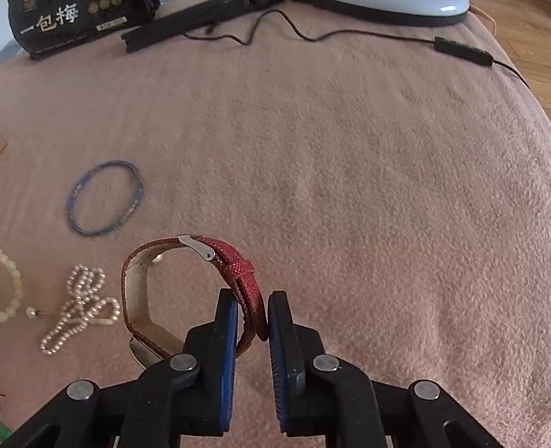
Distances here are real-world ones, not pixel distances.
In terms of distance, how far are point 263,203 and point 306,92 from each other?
115mm

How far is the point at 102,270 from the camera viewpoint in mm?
208

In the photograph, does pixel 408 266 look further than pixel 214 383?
Yes

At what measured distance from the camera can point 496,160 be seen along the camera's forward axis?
21.8cm

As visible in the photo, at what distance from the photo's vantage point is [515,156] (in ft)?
0.715

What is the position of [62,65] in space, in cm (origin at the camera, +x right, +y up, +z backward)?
(-30.2, 22.7, -36.3)

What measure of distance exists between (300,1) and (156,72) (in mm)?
209

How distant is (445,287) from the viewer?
18.2cm

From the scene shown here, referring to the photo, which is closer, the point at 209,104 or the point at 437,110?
the point at 437,110

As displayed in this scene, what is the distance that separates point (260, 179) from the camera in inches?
9.10

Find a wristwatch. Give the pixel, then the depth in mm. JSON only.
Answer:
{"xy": [238, 262], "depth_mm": 119}

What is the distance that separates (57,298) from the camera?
0.202 metres

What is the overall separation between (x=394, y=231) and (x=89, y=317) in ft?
0.682

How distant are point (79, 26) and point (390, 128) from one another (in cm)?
44.0

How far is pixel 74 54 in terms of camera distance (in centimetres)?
37.2

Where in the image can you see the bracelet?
(15, 278)

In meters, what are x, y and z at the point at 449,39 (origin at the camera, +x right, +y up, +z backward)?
(0.206, 0.207, -0.299)

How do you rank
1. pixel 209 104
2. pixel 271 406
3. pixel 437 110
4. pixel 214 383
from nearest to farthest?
pixel 214 383 < pixel 271 406 < pixel 437 110 < pixel 209 104

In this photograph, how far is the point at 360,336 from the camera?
0.176 meters
